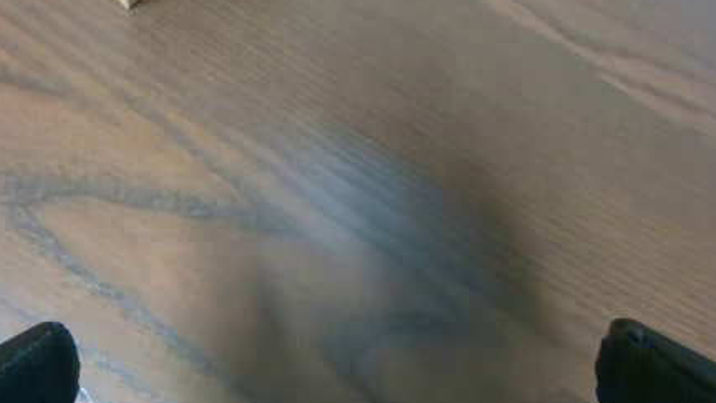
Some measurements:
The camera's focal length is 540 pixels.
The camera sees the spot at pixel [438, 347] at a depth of 9.1 in.
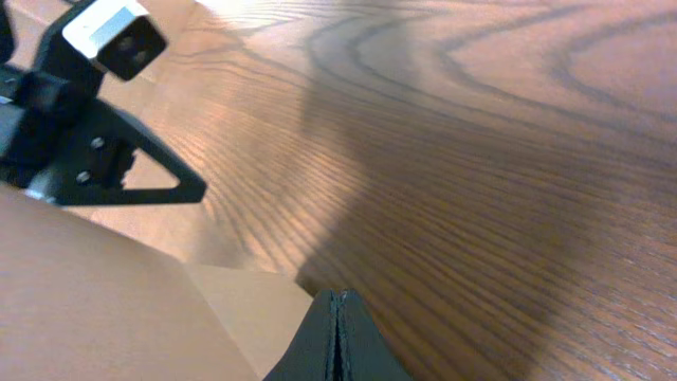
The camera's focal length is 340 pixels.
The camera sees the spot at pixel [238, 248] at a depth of 15.1 in.
